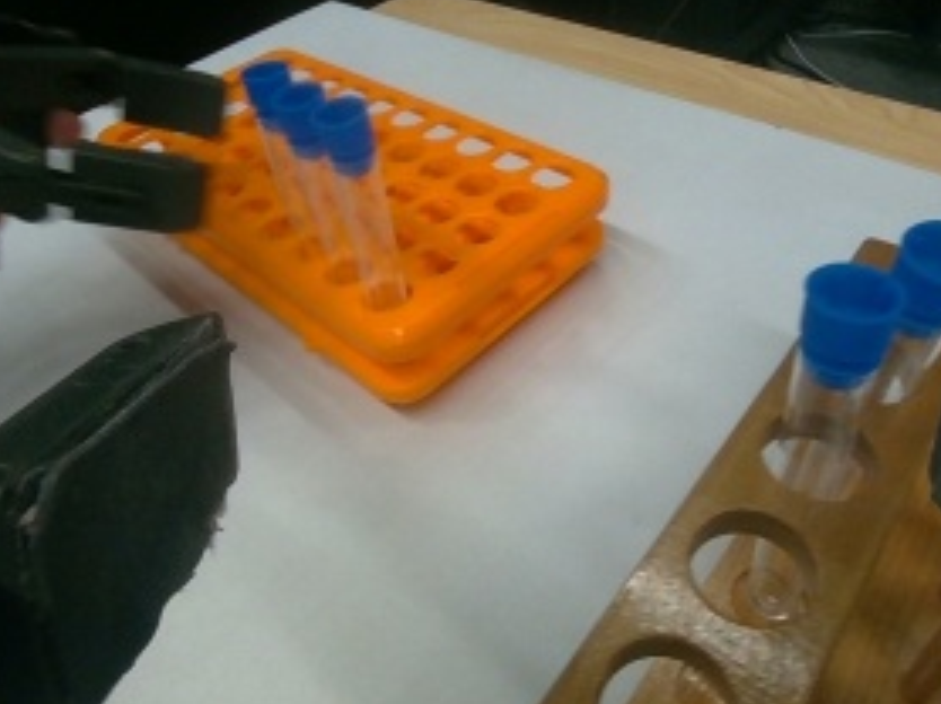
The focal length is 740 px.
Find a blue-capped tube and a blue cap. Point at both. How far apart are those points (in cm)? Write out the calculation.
Blue-capped tube: at (340, 120), depth: about 20.5 cm
Blue cap: at (854, 306), depth: about 12.5 cm
Difference in the image plane: about 11.8 cm
Depth difference = 20.5 - 12.5 = 8.0 cm
Straight-line distance = sqrt(difference in the image plane^2 + depth difference^2) = sqrt(11.8^2 + 8.0^2) = 14.3 cm
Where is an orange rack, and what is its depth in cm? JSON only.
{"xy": [495, 198], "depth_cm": 29.3}
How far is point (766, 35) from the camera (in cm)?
168.6
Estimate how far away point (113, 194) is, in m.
0.23
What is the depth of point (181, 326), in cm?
8.3
